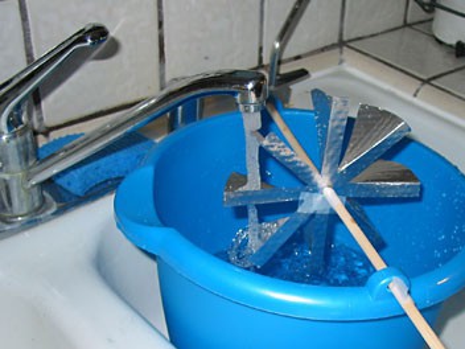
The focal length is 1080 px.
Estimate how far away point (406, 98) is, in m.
1.265
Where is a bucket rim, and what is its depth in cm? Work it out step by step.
Pixel: (272, 287)
Opposite edges: (116, 221), (457, 290)
Span in pixels = sqrt((457 - 116)^2 + (290 - 221)^2) = 348 px
Real span: about 26.0 cm
Distance from the camera = focal length * real span / span in pixels = 1080 * 26.0 / 348 = 80.7 cm
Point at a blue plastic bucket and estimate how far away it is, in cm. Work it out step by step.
Pixel: (295, 323)
Opposite edges: (115, 209), (422, 341)
Span in pixels = sqrt((422 - 115)^2 + (341 - 209)^2) = 334 px
Real span: about 27.2 cm
Distance from the camera = focal length * real span / span in pixels = 1080 * 27.2 / 334 = 88.0 cm
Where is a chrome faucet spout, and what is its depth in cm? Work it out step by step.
Pixel: (152, 110)
Opposite edges: (28, 173), (260, 73)
Span in pixels = sqrt((260 - 28)^2 + (173 - 73)^2) = 253 px
Real span: about 21.5 cm
Distance from the camera = focal length * real span / span in pixels = 1080 * 21.5 / 253 = 91.8 cm
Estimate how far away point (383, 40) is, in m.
1.371
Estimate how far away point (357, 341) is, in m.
0.838
